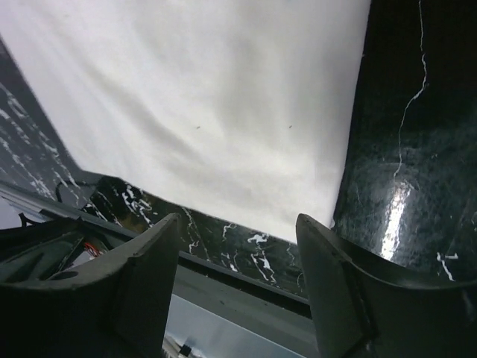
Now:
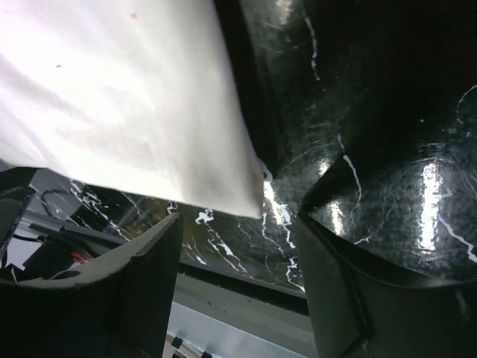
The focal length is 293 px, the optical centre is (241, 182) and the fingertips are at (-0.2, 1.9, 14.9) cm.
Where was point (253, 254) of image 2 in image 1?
[289, 270]
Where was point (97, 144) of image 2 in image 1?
[201, 180]
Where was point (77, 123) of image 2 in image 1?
[190, 163]
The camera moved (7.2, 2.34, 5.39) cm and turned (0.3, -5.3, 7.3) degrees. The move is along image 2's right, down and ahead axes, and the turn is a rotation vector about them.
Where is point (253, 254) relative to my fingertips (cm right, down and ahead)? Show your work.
In image 1: (289, 270)
Lens distortion: small
With the camera's turn undone = (289, 270) rotated by (-0.3, 5.3, -7.3) degrees = (329, 265)
Parallax in x = 329 - 253 = 76 px
Pixels from centre = 329 - 241 = 88 px
Depth = (focal length * move right - pixels from centre * move ahead) / parallax = (293 * 7.2 - 88 * 5.39) / 76 = (2109.6 - 474.32) / 76 = 1635.28 / 76 = 21.5 cm
Right of the camera = (x - centre x) * depth / focal length = (253 - 241) * 21.5 / 293 = 0.9 cm
Down from the camera = (y - centre y) * depth / focal length = (254 - 182) * 21.5 / 293 = 5.3 cm
From the fingertips = (right, down, depth) - fingertips = (0.9, 5.3, 21.5) - (-0.2, 1.9, 14.9) = (1.1, 3.4, 6.6) cm
Would closing now pinch that exact spot? no
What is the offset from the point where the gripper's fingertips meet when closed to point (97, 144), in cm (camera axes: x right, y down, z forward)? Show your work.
In image 1: (201, 180)
Lens distortion: small
With the camera's turn undone = (201, 180) rotated by (-0.3, 5.3, -7.3) degrees = (228, 185)
Parallax in x = 228 - 97 = 131 px
Pixels from centre = 228 - 241 = -13 px
Depth = (focal length * move right - pixels from centre * move ahead) / parallax = (293 * 7.2 - (-13) * 5.39) / 131 = (2109.6 - (-70.07)) / 131 = 2179.67 / 131 = 16.6 cm
Right of the camera = (x - centre x) * depth / focal length = (97 - 241) * 16.6 / 293 = -8.2 cm
Down from the camera = (y - centre y) * depth / focal length = (144 - 182) * 16.6 / 293 = -2.2 cm
From the fingertips = (right, down, depth) - fingertips = (-8.2, -2.2, 16.6) - (-0.2, 1.9, 14.9) = (-8.0, -4.1, 1.7) cm
Would closing now pinch that exact spot? no
